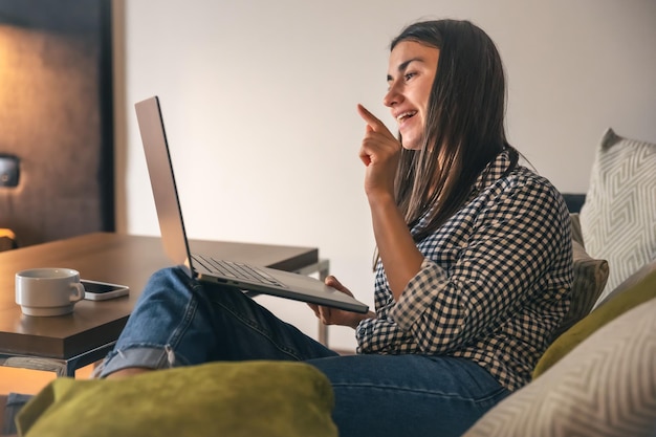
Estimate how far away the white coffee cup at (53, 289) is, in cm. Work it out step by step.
Edge pixels: (15, 292), (84, 292)
Real span across the line of sight ≈ 11.8 cm
Apparent span = 84 - 15 = 69 px
Focal length ≈ 840 px
Depth = focal length · real span / apparent span = 840 · 11.8 / 69 = 143.7 cm
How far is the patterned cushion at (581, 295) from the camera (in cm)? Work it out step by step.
Edge pixels: (573, 240), (554, 339)
Real span across the line of sight ≈ 18.2 cm
Apparent span = √((573 - 554)² + (339 - 240)²) = 101 px
Depth = focal length · real span / apparent span = 840 · 18.2 / 101 = 151.4 cm
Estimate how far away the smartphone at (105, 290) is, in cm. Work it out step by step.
Edge pixels: (80, 283), (129, 290)
Real span across the line of sight ≈ 9.7 cm
Apparent span = √((129 - 80)² + (290 - 283)²) = 49 px
Depth = focal length · real span / apparent span = 840 · 9.7 / 49 = 166.3 cm
